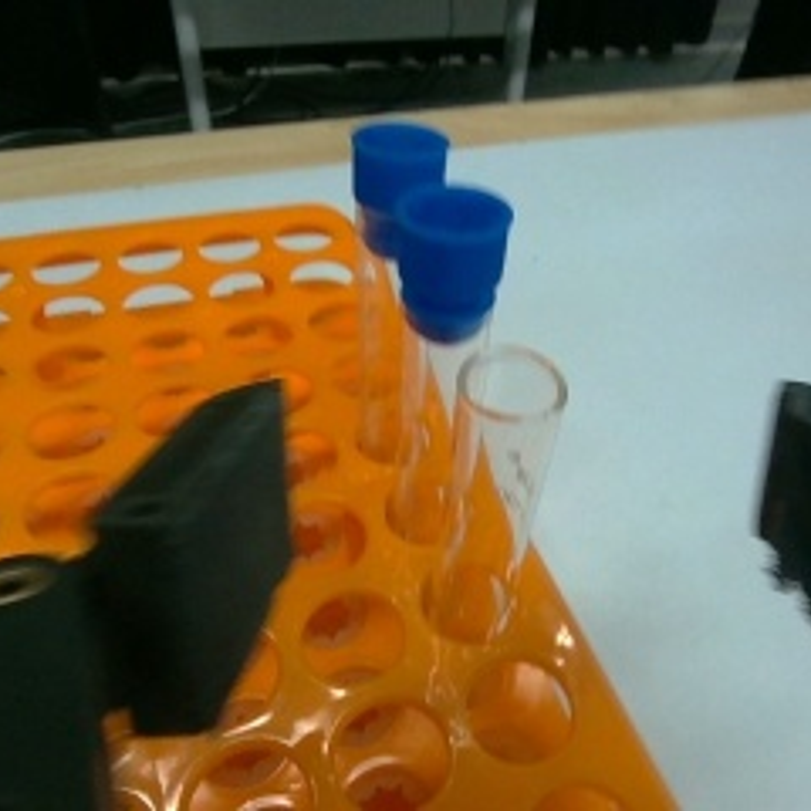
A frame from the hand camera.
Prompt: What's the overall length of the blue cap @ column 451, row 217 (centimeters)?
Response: 2.2 centimeters

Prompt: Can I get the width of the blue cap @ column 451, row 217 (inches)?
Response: 0.6 inches

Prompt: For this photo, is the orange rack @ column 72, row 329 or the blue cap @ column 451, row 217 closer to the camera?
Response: the blue cap

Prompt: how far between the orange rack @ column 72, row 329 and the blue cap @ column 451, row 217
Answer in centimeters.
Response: 13.0 centimeters

